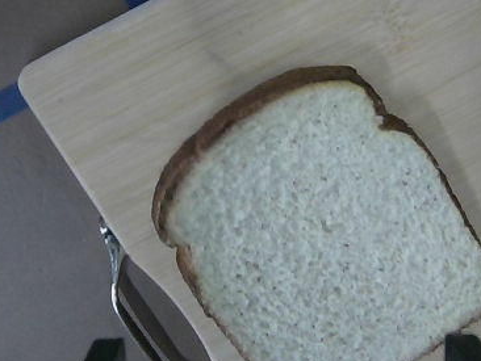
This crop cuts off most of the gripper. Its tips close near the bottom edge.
Input: Lateral offset direction of the bread seen at x=314, y=221 relative to the TCP: left or right?
Output: right
Input: How far forward is the bread seen at x=314, y=221, measured from the fingertips along where the gripper points, in cm? Leave out the unit.
Output: 6.6
Input: Self-check: in my camera frame, up or down to aim at the bread seen at x=314, y=221?
Output: up
